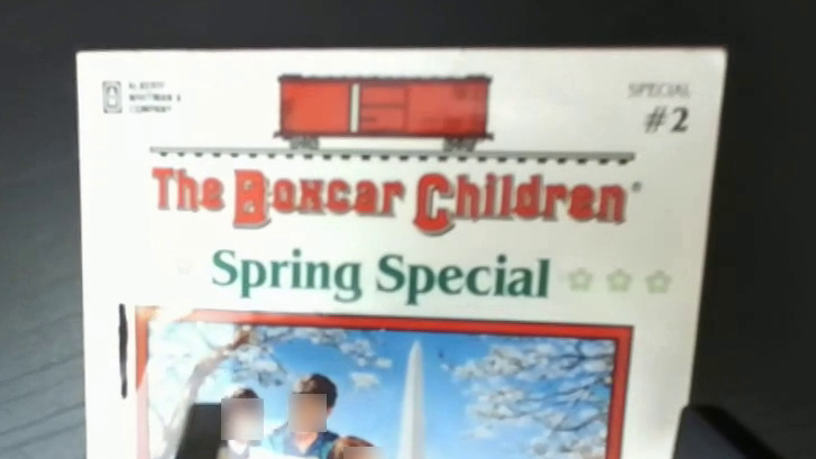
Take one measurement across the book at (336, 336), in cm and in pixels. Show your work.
True span ~ 14.1 cm
Edges: (84, 337), (695, 335)
Apparent span = sqrt((695 - 84)**2 + (337 - 335)**2) = 611 px
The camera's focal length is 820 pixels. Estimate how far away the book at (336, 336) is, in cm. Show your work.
Depth = focal length * true span / apparent span = 820 * 14.1 / 611 = 18.9 cm
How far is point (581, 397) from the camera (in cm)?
18.7
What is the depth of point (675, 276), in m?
0.18
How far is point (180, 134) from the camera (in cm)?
18.8
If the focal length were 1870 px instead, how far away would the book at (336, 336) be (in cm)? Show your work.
Depth = focal length * true span / apparent span = 1870 * 14.1 / 611 = 43.2 cm
